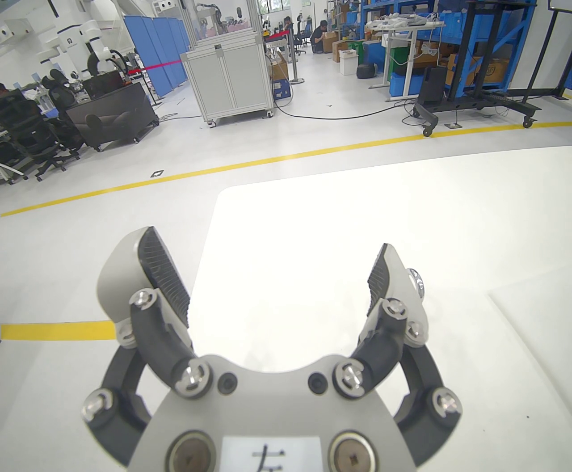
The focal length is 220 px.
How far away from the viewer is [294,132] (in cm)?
229.7

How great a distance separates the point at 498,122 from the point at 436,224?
2424 millimetres

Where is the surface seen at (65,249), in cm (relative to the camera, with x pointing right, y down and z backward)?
(-167.5, 11.4, -158.2)

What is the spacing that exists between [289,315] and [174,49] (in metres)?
8.766

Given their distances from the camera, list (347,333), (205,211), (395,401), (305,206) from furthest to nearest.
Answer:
(205,211) > (305,206) > (347,333) > (395,401)

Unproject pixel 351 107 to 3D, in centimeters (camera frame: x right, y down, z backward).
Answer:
(86.2, -151.2, -248.7)

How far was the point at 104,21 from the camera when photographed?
426.7 cm

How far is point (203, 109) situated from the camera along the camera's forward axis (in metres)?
2.787

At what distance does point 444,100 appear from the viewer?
5.761 feet

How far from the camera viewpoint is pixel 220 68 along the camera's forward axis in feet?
8.043

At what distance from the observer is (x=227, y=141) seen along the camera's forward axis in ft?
8.055

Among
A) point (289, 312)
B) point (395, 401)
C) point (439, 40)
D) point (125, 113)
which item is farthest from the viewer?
point (125, 113)

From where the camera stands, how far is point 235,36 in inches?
88.95

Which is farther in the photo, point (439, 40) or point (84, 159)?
point (84, 159)

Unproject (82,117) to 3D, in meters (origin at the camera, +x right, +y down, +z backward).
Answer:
(-2.758, -1.652, -2.798)

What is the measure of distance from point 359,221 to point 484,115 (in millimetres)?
2595

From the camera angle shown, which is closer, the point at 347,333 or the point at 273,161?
the point at 347,333

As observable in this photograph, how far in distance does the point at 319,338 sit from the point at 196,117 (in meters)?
3.938

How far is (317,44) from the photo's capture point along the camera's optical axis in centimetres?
550.4

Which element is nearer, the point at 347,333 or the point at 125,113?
the point at 347,333

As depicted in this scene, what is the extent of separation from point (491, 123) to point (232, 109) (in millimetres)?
2789

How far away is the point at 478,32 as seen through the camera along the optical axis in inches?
60.15

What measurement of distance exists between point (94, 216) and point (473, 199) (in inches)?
98.02
